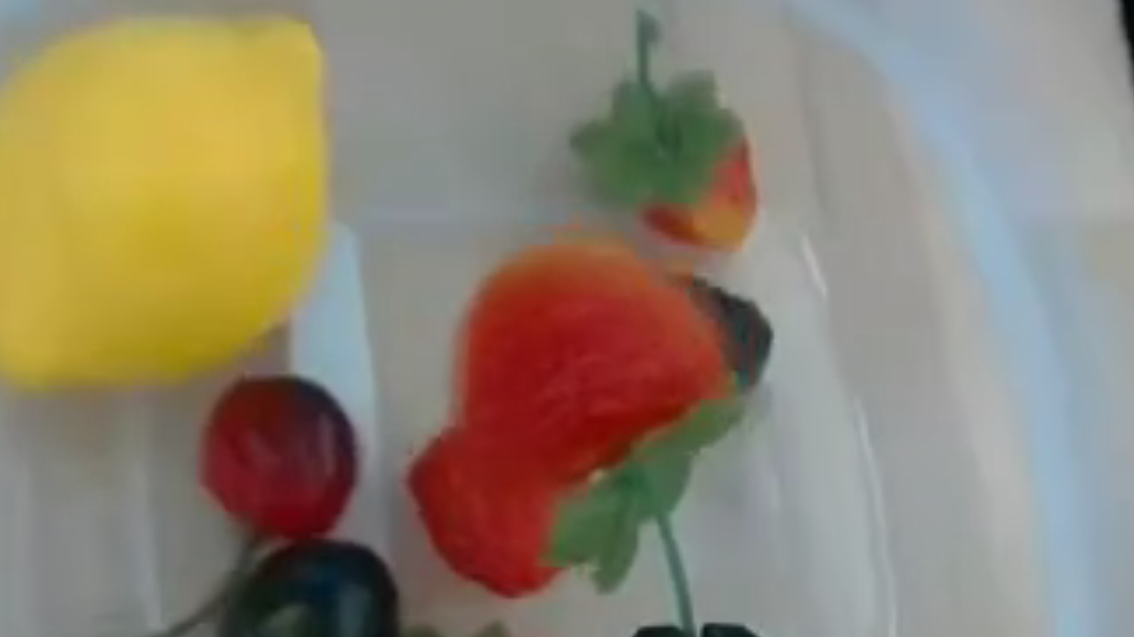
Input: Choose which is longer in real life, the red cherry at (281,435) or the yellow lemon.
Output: yellow lemon
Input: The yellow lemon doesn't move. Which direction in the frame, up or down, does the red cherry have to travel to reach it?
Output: up
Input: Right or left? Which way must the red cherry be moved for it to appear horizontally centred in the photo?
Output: right
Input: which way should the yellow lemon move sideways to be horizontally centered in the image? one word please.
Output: right
